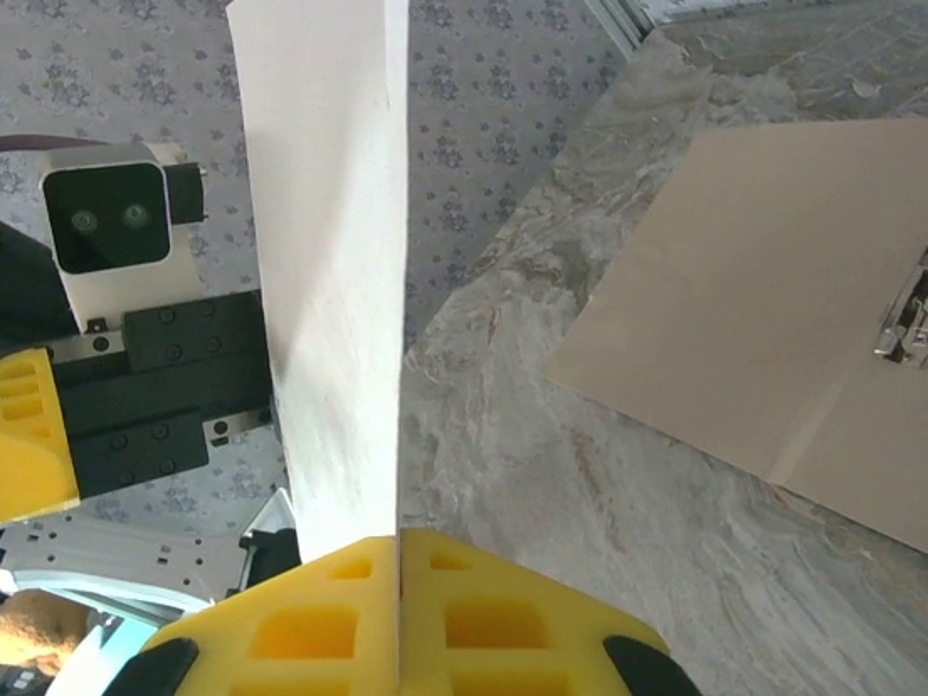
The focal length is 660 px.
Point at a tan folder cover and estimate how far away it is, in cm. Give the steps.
Pixel: (728, 332)
Endpoints: (569, 335), (878, 335)
Size in pixels = 878 - 569 = 309 px
True size ~ 25.6 cm
Distance = focal length * true size / size in pixels = 660 * 25.6 / 309 = 54.7 cm
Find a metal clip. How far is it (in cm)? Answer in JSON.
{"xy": [903, 337], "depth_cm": 42.1}
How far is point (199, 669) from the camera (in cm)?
5.9
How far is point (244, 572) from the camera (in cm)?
53.8
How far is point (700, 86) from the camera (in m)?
0.713
